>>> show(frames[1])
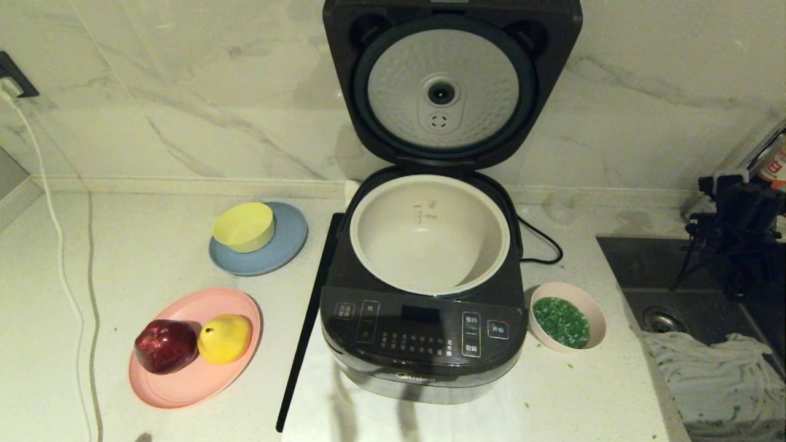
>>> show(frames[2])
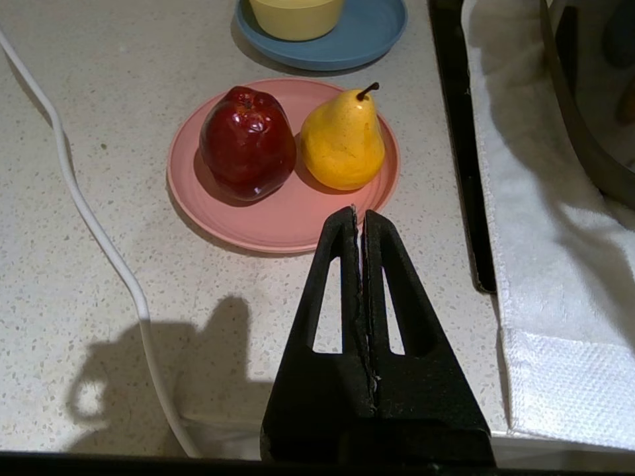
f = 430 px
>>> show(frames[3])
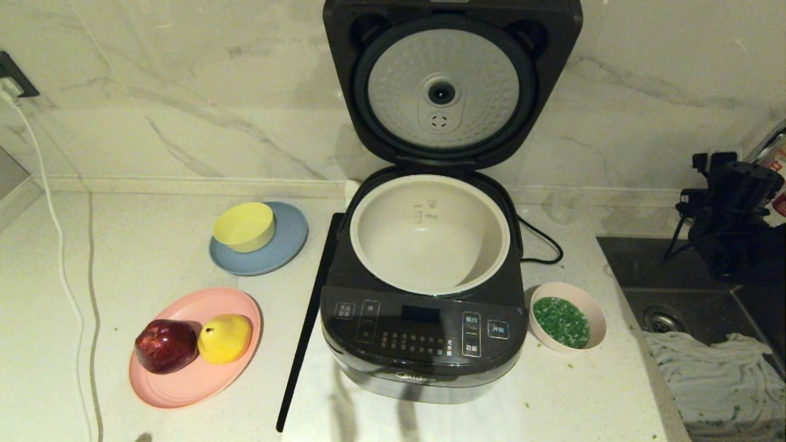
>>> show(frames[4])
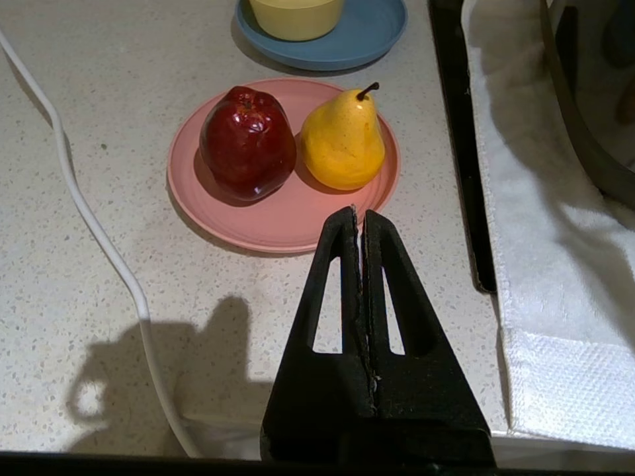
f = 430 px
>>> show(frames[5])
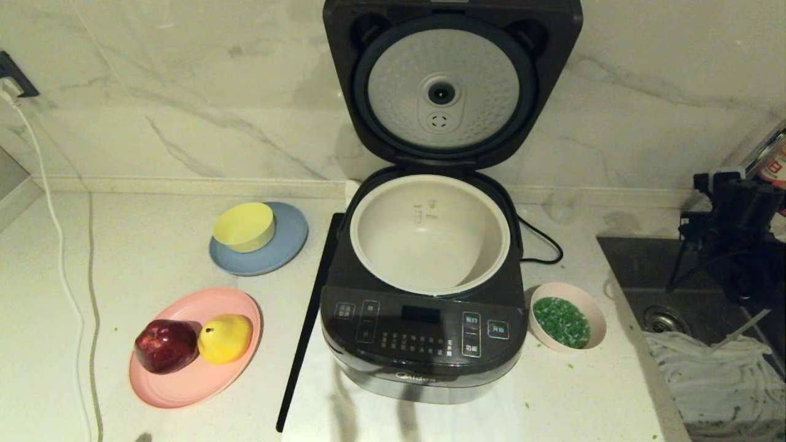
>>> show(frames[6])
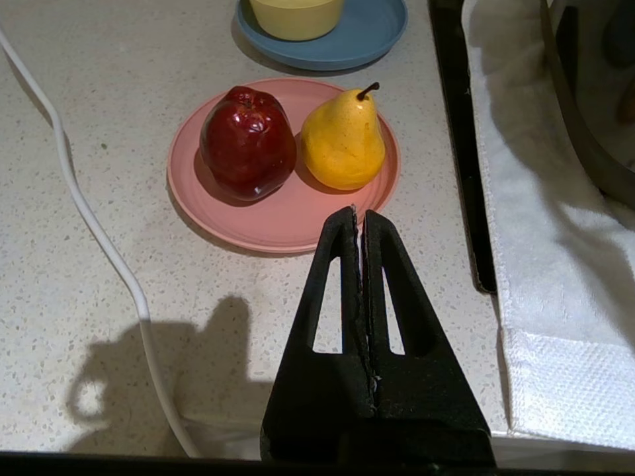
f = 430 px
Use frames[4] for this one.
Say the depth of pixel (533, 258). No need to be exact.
32 centimetres
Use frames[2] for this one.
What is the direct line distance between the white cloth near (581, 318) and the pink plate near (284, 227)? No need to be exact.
22 centimetres
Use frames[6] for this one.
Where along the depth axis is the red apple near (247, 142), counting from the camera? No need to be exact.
29 centimetres
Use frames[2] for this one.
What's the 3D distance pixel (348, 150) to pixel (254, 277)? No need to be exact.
12 centimetres
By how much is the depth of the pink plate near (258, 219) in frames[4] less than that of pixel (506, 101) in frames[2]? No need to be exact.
7 centimetres
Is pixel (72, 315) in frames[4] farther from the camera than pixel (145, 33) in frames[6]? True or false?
False
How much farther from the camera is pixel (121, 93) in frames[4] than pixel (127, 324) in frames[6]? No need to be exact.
12 centimetres
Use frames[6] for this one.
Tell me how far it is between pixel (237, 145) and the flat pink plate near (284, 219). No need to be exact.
7 centimetres
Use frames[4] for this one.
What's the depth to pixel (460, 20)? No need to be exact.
49 centimetres
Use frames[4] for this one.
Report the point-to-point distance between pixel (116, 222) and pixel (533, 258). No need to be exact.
32 centimetres
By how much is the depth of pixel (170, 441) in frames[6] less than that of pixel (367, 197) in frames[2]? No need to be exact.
10 centimetres
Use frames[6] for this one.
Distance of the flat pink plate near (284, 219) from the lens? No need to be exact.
34 centimetres
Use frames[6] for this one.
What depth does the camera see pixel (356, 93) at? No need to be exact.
30 centimetres
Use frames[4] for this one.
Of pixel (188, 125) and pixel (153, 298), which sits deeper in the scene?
Pixel (188, 125)
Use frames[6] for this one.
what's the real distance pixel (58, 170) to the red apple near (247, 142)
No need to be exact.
18 centimetres
